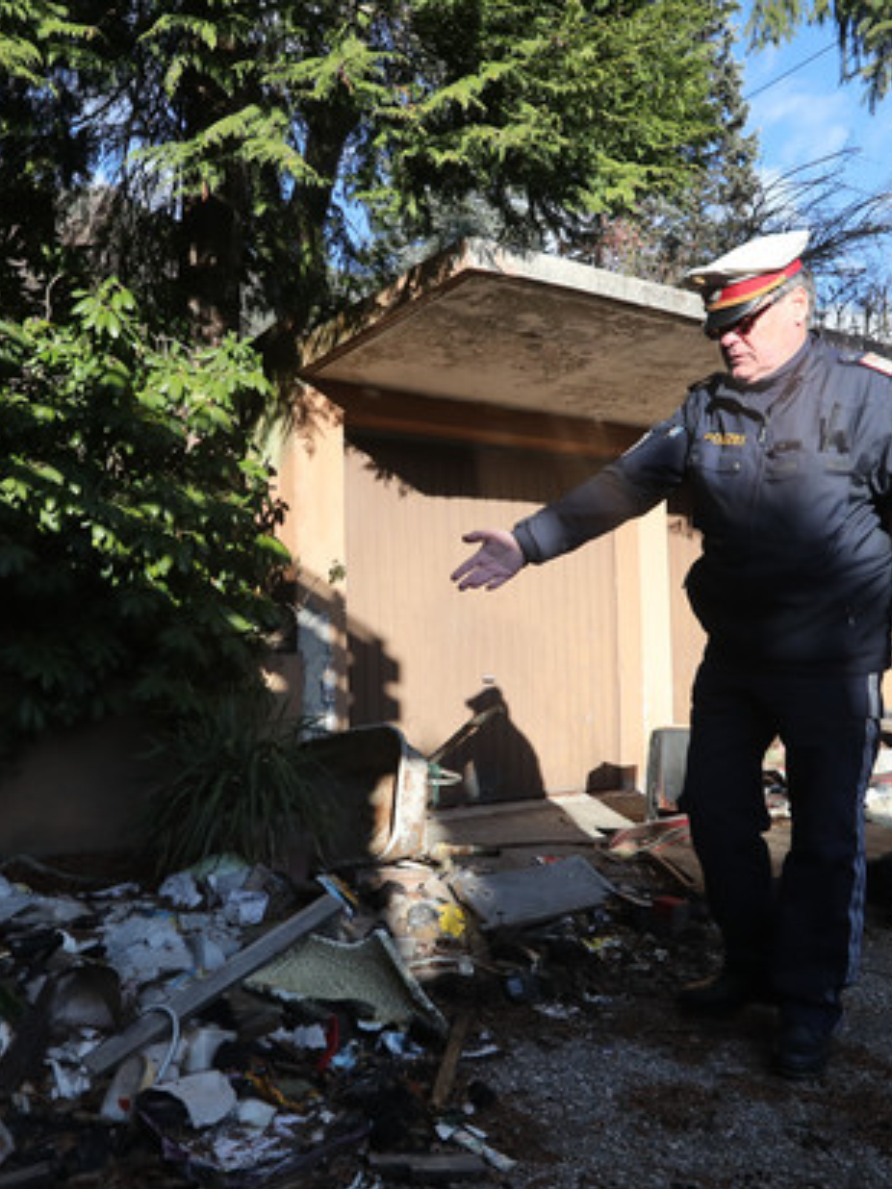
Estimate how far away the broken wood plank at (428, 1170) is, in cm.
198.4
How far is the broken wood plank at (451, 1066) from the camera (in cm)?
244.0
